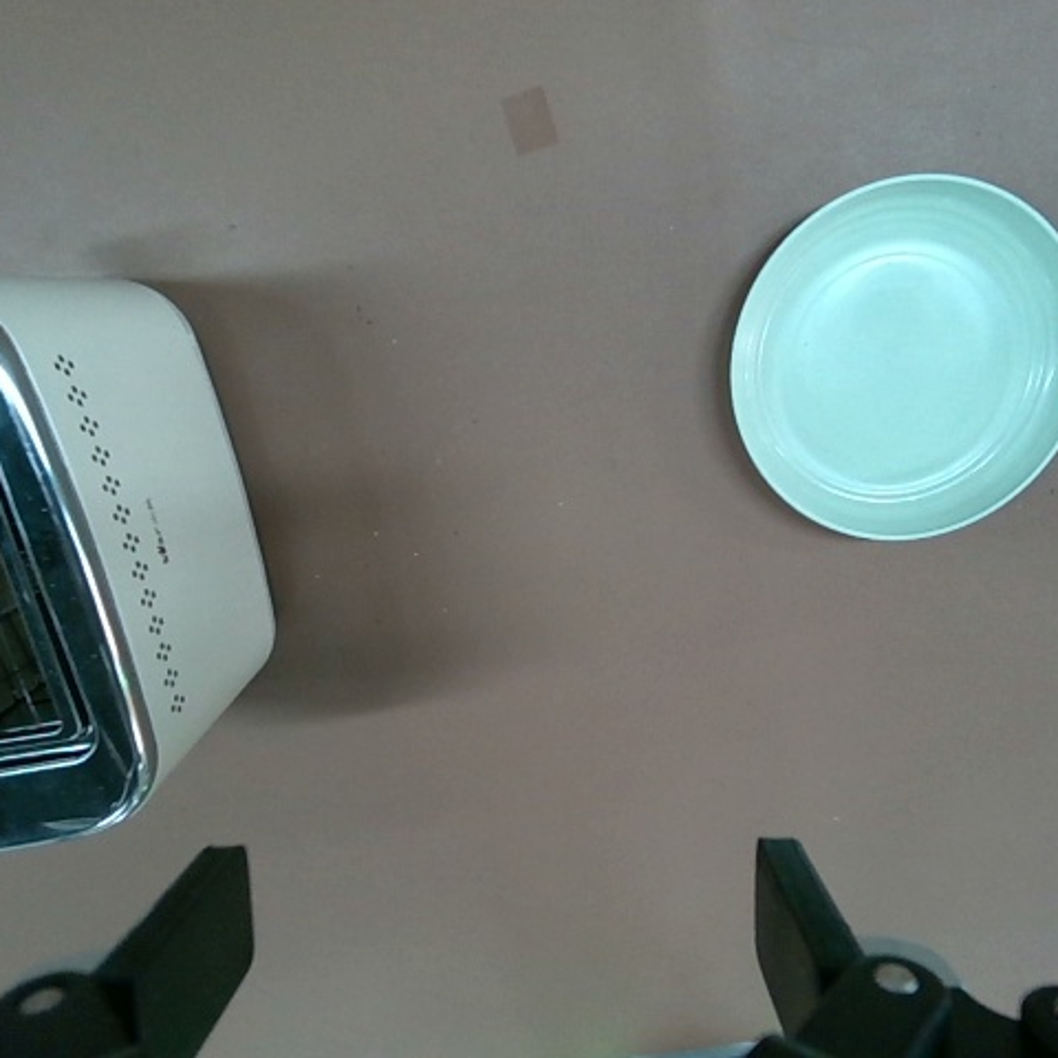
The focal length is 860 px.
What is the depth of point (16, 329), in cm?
33.4
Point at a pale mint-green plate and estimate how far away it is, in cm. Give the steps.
Position in the image: (915, 340)
Edge pixels: (912, 175), (912, 538)
Apparent span = 538 - 175 = 363 px
True span: about 20.1 cm
Depth = focal length * true span / apparent span = 860 * 20.1 / 363 = 47.6 cm
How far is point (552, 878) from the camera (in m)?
0.59
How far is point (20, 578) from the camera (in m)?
0.34
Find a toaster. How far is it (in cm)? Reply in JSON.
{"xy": [62, 600], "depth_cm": 34.8}
